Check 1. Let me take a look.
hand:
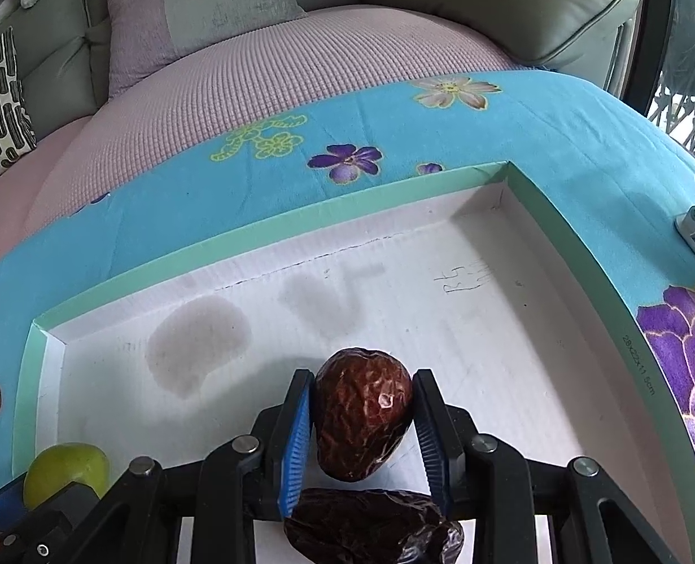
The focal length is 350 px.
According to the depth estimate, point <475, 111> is 23.4 cm from the camera.
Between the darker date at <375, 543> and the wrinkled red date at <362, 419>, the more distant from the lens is the wrinkled red date.
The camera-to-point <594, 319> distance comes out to 11.7 cm.
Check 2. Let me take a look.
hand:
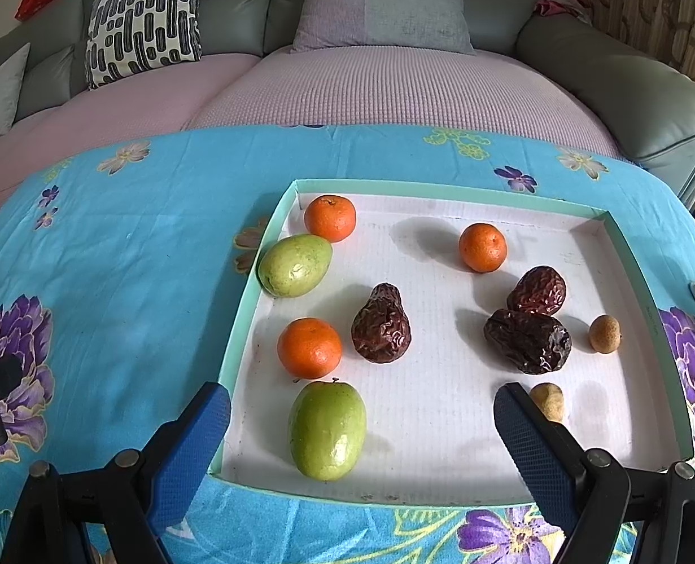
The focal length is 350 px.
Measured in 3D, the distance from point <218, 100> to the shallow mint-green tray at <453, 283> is 51.0 cm.
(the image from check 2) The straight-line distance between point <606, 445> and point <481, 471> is 9.0 cm.
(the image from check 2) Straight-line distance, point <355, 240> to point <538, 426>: 20.8 cm.
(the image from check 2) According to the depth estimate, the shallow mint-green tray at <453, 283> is 23.6 cm from the camera.
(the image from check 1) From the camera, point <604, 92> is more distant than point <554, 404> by 14.2 cm.
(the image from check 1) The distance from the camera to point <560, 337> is 12.6 cm.
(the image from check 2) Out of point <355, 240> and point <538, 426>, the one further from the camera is point <355, 240>.
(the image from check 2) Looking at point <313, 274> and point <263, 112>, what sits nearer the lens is point <313, 274>.
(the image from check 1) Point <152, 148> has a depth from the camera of 30.5 cm.
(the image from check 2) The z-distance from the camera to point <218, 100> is 50.6 cm.
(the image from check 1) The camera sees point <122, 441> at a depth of 12.8 cm.
